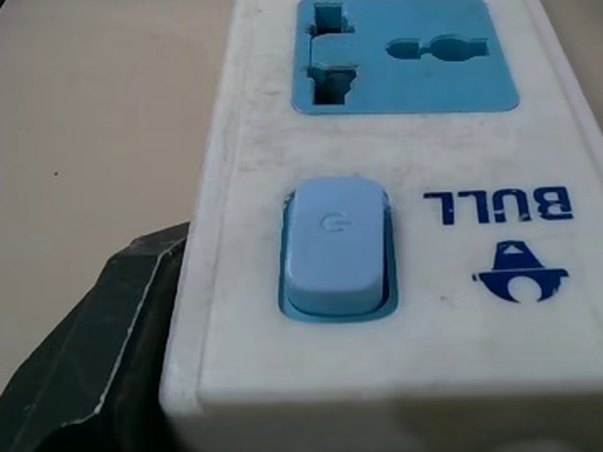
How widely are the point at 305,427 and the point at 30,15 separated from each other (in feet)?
0.59

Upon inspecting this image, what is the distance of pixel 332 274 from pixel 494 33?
0.181 feet

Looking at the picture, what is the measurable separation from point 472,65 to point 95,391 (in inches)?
2.58

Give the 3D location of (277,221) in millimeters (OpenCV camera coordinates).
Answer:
(-2, -1, 73)

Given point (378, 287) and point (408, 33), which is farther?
point (408, 33)

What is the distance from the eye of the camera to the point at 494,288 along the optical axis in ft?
0.22

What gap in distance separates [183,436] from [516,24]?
7.9cm

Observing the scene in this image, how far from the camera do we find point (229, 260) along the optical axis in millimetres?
70

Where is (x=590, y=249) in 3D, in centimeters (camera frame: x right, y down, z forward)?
(3.1, 0.3, 6.8)

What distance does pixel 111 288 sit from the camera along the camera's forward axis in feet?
0.24

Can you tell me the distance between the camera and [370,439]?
0.07 metres

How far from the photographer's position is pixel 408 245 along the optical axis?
71 millimetres

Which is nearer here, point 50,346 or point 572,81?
point 50,346

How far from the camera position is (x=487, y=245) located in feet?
0.23

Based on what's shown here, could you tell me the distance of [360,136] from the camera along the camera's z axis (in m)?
0.08

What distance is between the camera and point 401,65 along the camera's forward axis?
93 millimetres

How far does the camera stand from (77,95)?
170 millimetres

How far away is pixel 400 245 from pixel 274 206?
0.01 m

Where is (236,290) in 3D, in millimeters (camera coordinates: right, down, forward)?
(-7, 6, 68)

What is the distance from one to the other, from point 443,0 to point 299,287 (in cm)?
6.4
